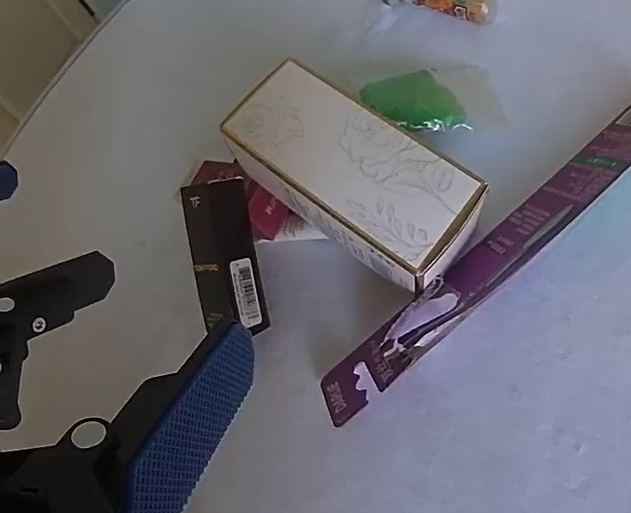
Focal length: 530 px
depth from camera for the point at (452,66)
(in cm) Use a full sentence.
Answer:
The point at (452,66) appears at a camera distance of 29.0 centimetres.
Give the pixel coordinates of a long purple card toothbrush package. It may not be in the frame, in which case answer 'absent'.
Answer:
(505,246)
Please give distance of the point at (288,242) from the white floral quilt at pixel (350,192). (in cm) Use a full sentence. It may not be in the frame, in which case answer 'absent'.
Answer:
absent
